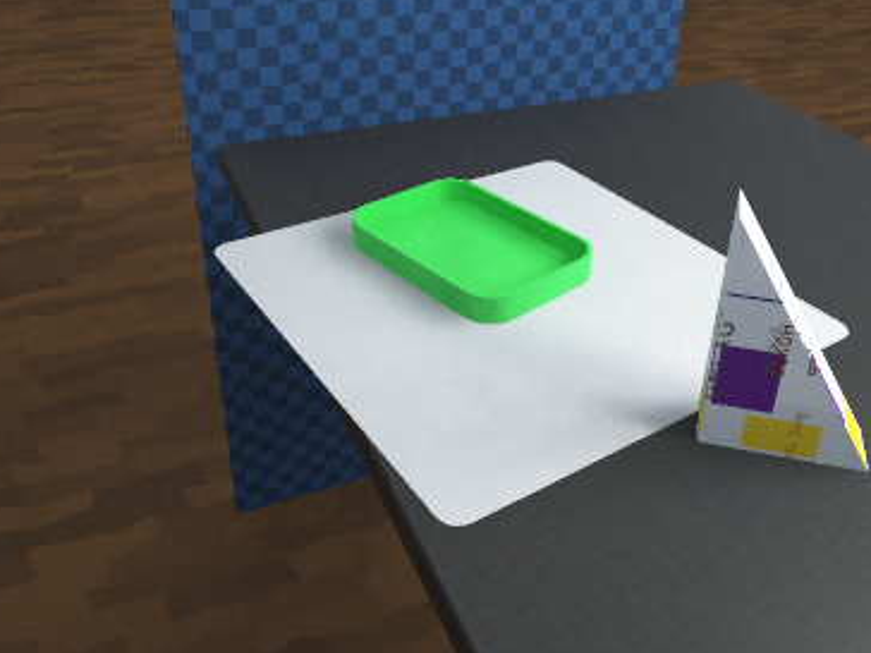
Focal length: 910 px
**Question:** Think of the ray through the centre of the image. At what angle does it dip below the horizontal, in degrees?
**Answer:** Roughly 34°

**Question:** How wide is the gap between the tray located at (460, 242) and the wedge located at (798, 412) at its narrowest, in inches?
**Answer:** Roughly 7 inches

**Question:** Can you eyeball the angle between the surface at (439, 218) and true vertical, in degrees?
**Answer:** Roughly 90°

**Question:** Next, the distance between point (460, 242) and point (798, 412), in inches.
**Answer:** Roughly 15 inches

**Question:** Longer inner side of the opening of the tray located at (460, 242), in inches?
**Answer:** Roughly 8 inches

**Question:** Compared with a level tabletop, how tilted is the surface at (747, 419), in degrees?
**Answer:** Roughly 90°

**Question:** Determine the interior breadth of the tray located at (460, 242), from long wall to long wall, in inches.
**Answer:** Roughly 5 inches

